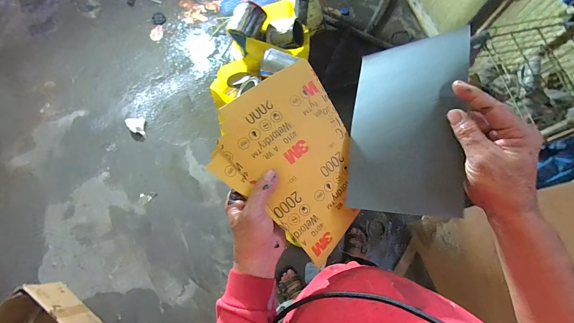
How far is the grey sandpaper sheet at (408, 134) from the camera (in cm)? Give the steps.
Edges: (413, 41), (406, 214)
True span ≈ 22.7 cm
Apparent span = √((413 - 406)² + (214 - 41)²) = 173 px
Focal length ≈ 280 px
Distance from the camera = focal length × true span / apparent span = 280 × 22.7 / 173 = 36.7 cm
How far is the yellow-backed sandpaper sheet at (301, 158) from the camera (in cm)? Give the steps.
Edges: (223, 105), (353, 221)
True span ≈ 24.1 cm
Apparent span = √((353 - 223)² + (221 - 105)²) = 174 px
Distance from the camera = focal length × true span / apparent span = 280 × 24.1 / 174 = 38.8 cm
